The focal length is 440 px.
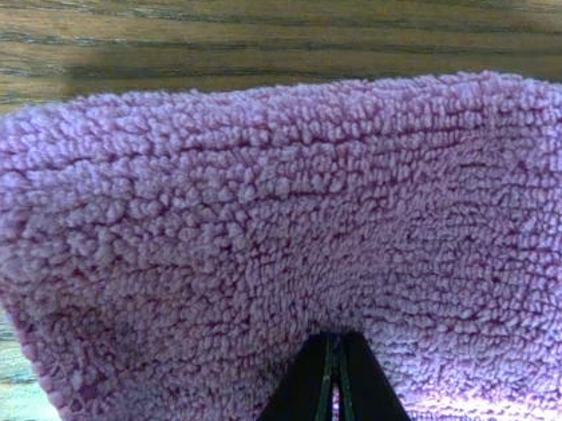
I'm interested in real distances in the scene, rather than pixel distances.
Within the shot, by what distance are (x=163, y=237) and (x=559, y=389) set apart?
0.09 m

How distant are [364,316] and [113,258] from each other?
0.05 metres

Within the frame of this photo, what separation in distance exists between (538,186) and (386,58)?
0.04 meters

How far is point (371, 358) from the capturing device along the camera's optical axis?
77mm

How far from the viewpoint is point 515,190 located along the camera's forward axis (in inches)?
3.04

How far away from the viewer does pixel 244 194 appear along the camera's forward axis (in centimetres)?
7.1

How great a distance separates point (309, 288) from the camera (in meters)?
0.08

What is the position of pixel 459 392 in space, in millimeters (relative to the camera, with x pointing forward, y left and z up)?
(89, -38, -39)

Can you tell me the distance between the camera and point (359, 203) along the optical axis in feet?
0.25

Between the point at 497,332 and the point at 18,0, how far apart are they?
11.0cm

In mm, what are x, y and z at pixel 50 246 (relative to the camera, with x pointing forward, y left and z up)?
(71, 35, -5)

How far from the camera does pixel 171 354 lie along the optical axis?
0.08m

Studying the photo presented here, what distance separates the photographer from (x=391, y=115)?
0.232 feet

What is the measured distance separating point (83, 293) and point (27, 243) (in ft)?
0.04

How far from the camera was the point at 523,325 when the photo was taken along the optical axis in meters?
0.08

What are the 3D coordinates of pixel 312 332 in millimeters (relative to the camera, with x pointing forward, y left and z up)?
(84, -6, -23)

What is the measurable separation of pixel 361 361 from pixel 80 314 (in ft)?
0.16

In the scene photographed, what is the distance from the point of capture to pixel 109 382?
3.19 inches
